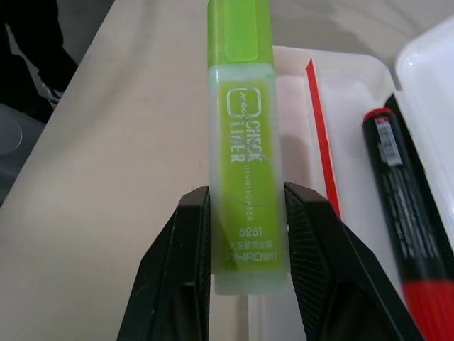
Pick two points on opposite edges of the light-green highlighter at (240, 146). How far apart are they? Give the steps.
Actual span ≈ 2.3 cm
Edge pixels: (210, 147), (279, 146)
Span in the image = √((279 − 210)² + (147 − 146)²) = 69 px
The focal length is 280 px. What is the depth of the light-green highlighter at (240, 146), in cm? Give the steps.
Depth = focal length × actual span ÷ span in the image = 280 × 2.3 ÷ 69 = 9.3 cm
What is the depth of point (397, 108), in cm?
15.8
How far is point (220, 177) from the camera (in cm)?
9.0
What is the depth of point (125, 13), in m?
0.224
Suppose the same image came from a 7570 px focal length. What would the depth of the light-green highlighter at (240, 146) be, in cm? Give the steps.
Depth = focal length × actual span ÷ span in the image = 7570 × 2.3 ÷ 69 = 252.3 cm
